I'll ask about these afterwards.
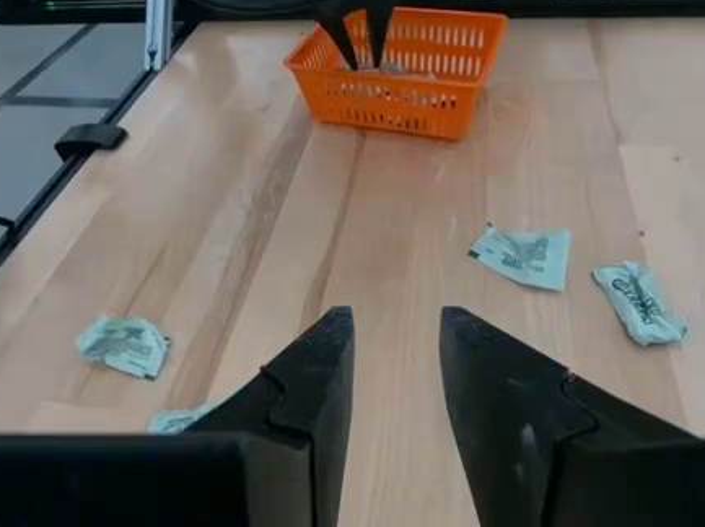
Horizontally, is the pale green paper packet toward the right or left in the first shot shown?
right
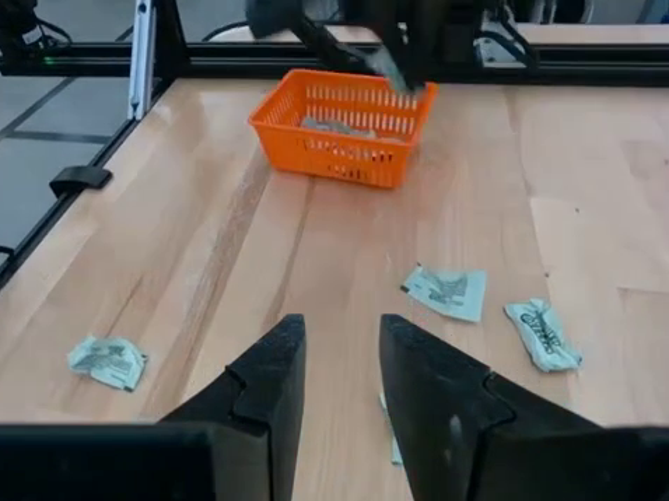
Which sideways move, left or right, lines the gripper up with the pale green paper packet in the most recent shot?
right
